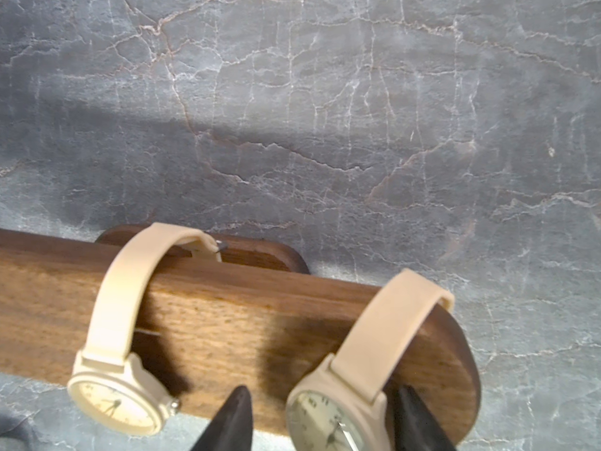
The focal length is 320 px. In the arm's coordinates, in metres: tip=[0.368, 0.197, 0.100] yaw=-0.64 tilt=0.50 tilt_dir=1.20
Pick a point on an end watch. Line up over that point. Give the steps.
End watch: pixel (335, 441)
Spot straight below the gripper: (322, 407)
Gap right in the picture ~ 0.005 m
Gap up in the picture ~ 0.000 m
Picture right, in the arm's axes = (cos(yaw), sin(yaw)) = (cos(-0.64), sin(-0.64)) = (0.802, -0.597)
Picture up, in the arm's axes = (-sin(yaw), cos(yaw)) = (0.597, 0.802)
Move = gap right * picture right + gap up * picture up = 0.005 * (0.802, -0.597) + 0.000 * (0.597, 0.802) = (0.004, -0.003) m
Target = tip + move = (0.368, 0.197) + (0.004, -0.003) = (0.372, 0.194) m
Distance to move = sqrt(0.004**2 + (-0.003)**2) = 0.005 m
Lined up before the move (within 0.02 m)? 0.005 < 0.02, so yes
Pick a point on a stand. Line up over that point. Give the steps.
Stand: pixel (5, 292)
Spot straight below the gripper: (322, 407)
Gap right in the picture ~ -0.110 m
Gap up in the picture ~ 0.028 m
Picture right, in the arm's axes = (cos(yaw), sin(yaw)) = (cos(-0.64), sin(-0.64)) = (0.802, -0.597)
Picture up, in the arm's axes = (-sin(yaw), cos(yaw)) = (0.597, 0.802)
Move = gap right * picture right + gap up * picture up = -0.110 * (0.802, -0.597) + 0.028 * (0.597, 0.802) = (-0.072, 0.088) m
Target = tip + move = (0.368, 0.197) + (-0.072, 0.088) = (0.296, 0.285) m
Distance to move = sqrt((-0.072)**2 + 0.088**2) = 0.114 m
Lined up before the move (within 0.02 m)? 0.114 >= 0.02, so no
